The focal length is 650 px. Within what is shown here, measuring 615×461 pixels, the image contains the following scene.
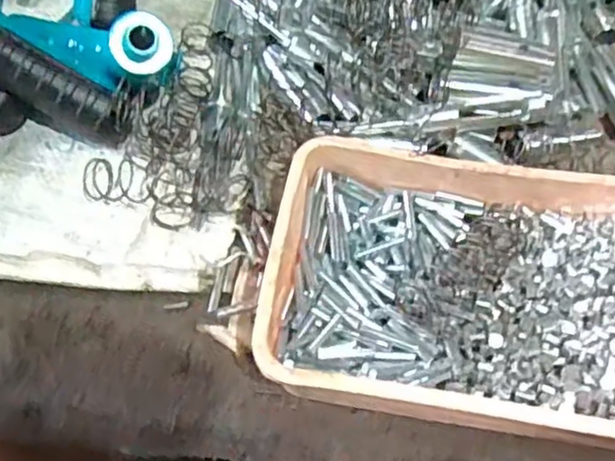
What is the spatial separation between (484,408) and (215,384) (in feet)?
0.423

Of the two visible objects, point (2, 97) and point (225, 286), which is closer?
point (225, 286)

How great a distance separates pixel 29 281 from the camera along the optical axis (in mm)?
338

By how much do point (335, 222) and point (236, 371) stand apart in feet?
0.304

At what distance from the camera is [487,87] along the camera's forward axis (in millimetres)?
369

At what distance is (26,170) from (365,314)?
222 millimetres

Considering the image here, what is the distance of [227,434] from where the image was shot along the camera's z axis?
0.305m

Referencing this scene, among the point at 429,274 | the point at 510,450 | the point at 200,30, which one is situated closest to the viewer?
the point at 510,450

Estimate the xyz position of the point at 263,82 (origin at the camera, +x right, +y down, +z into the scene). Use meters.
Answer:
(-0.028, -0.094, 0.410)

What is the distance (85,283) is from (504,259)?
222mm

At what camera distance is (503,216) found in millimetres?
355

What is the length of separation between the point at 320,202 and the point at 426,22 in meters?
0.143

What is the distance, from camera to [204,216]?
0.371m

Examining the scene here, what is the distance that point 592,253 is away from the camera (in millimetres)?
347

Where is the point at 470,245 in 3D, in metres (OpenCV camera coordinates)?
(0.087, 0.008, 0.345)

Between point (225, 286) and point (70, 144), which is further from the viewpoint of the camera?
point (70, 144)

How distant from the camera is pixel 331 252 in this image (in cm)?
33.3

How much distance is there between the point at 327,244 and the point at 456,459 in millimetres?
121

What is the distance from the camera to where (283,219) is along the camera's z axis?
0.319m

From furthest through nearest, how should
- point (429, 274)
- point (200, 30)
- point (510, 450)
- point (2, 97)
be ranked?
point (200, 30) > point (2, 97) > point (429, 274) > point (510, 450)

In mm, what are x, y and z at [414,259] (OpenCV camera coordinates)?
(56, 15, 339)

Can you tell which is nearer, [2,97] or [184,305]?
[184,305]

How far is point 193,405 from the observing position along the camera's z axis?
309mm
